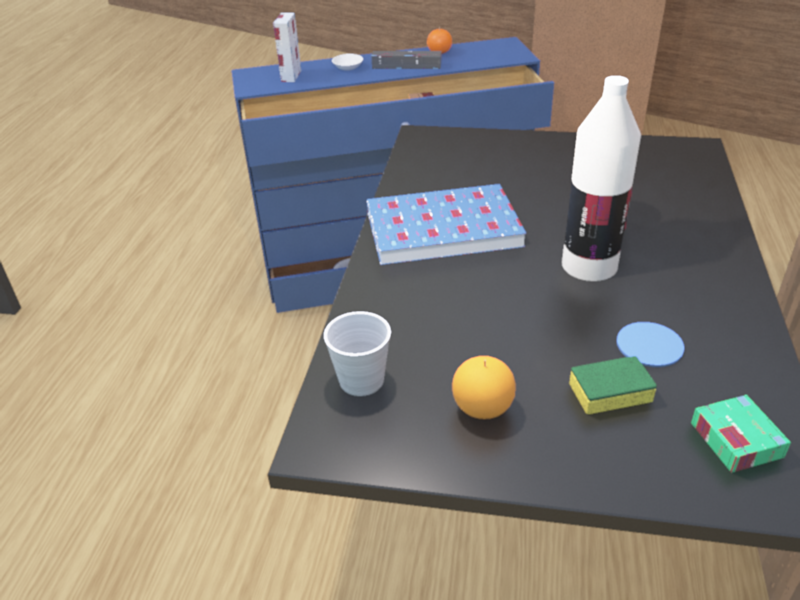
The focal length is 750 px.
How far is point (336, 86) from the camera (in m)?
2.168
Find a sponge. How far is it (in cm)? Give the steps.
Pixel: (612, 384)
Edges: (574, 391), (650, 377)
Apparent size = sqrt((650 - 574)^2 + (391 - 377)^2) = 77 px
Real size ≈ 9.9 cm
Distance from the camera = focal length * real size / apparent size = 750 * 9.9 / 77 = 96.4 cm
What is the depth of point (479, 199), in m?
1.348
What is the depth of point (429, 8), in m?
3.969
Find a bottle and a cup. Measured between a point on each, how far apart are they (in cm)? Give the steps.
Bottle: at (601, 185), depth ≈ 108.9 cm
Cup: at (357, 340), depth ≈ 103.6 cm
Offset in the image plane ≈ 41.3 cm
Depth offset = 108.9 - 103.6 = 5.3 cm
Distance = sqrt(offset in the image plane^2 + depth offset^2) = sqrt(41.3^2 + 5.3^2) = 41.6 cm
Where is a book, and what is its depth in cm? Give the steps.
Pixel: (443, 224)
Edges: (373, 232), (515, 214)
Apparent size = sqrt((515 - 373)^2 + (232 - 214)^2) = 143 px
Real size ≈ 24.8 cm
Distance from the camera = focal length * real size / apparent size = 750 * 24.8 / 143 = 130.1 cm
